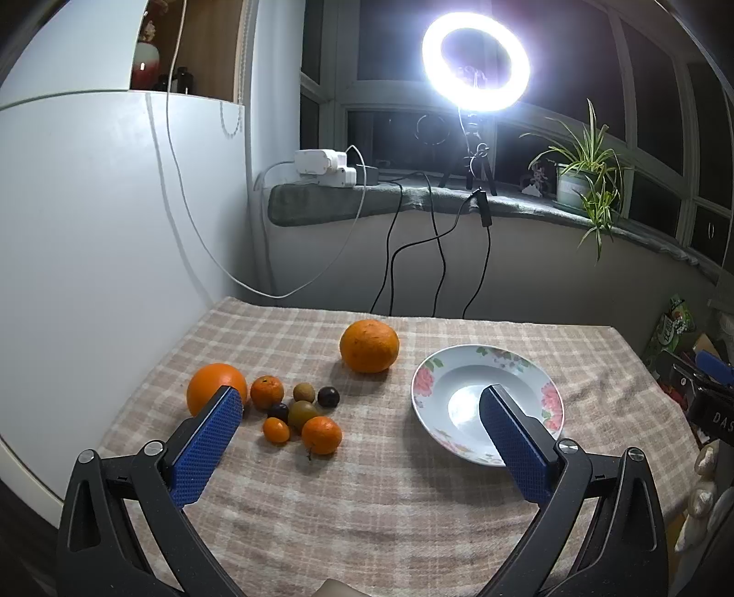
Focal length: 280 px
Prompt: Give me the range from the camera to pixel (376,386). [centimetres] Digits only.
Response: 32.3

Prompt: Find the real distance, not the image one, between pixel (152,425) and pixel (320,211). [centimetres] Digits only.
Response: 47.1

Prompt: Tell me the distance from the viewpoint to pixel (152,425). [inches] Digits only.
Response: 9.2

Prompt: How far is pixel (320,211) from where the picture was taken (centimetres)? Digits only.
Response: 53.9

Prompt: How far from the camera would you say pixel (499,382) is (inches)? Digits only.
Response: 12.1

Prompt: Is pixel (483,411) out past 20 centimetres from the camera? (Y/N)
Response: N

